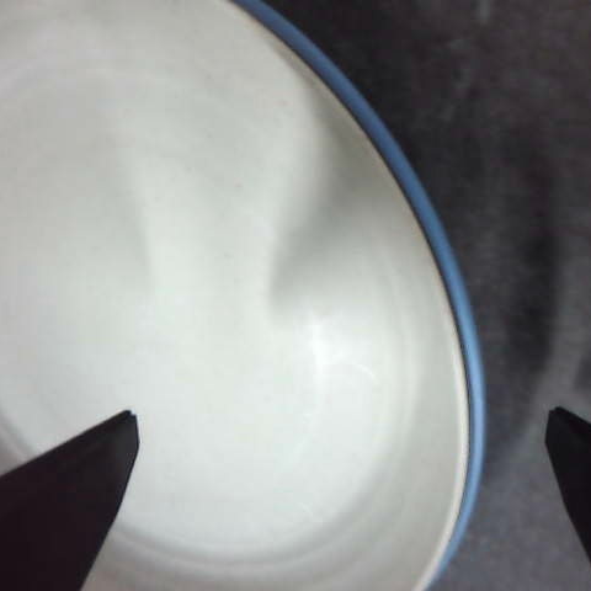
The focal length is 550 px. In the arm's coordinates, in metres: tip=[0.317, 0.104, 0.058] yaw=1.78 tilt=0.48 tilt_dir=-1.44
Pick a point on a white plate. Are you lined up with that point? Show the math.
White plate: at (182, 243)
Where the gripper would land: (386, 384)
Offset right in the image: about -0.063 m
Offset up in the image: about 0.029 m
Image right, in the arm's axes = (cos(yaw), sin(yaw)) = (cos(1.78), sin(1.78)) = (-0.208, 0.978)
Image up, in the arm's axes = (-sin(yaw), cos(yaw)) = (-0.978, -0.208)
Move = offset right * image right + offset up * image up = -0.063 * (-0.208, 0.978) + 0.029 * (-0.978, -0.208) = (-0.015, -0.068) m
Goal = tip + move = (0.317, 0.104) + (-0.015, -0.068) = (0.302, 0.036) m
Distance to move = sqrt((-0.015)^2 + (-0.068)^2) = 0.070 m
Lined up (within 0.02 m)? 0.070 >= 0.02, so no
